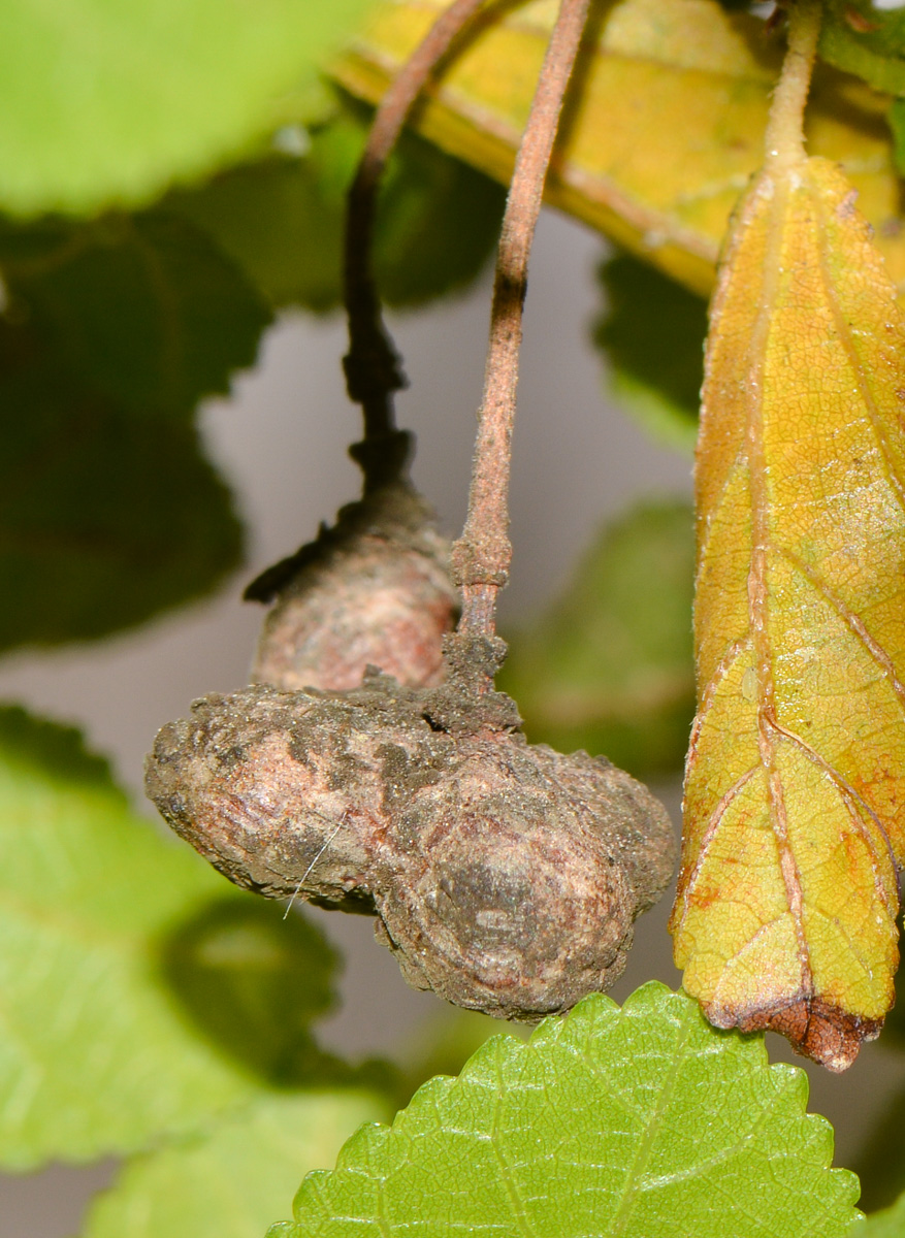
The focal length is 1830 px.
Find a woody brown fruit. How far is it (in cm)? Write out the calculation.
Pixel: (426, 831)
Endpoints: (159, 735), (642, 909)
Apparent span = √((642 − 159)² + (909 − 735)²) = 513 px
True span ≈ 1.9 cm
Depth = focal length × true span ÷ apparent span = 1830 × 1.9 ÷ 513 = 6.8 cm
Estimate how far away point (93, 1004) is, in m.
0.100
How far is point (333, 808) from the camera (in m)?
0.068
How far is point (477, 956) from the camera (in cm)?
6.6
